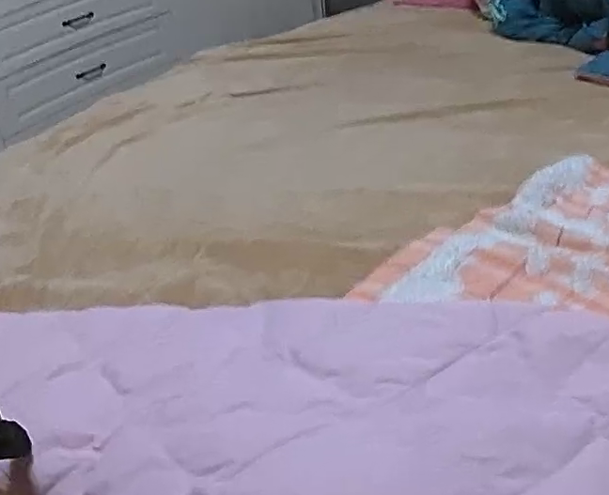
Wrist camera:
What distance separates point [266, 230] from point [157, 131]?
A: 795 millimeters B: 402 millimeters

B

What distance separates point [341, 141] from point [72, 16]?
A: 4555 millimeters B: 2748 millimeters C: 1658 millimeters

C

What distance separates point [232, 412] from point [105, 427]?
A: 47 millimeters B: 68 millimeters C: 22 millimeters D: 33 millimeters

B

How much farther than point [540, 438] is point [105, 427] from the camera?
A: 83 millimeters B: 54 millimeters

B

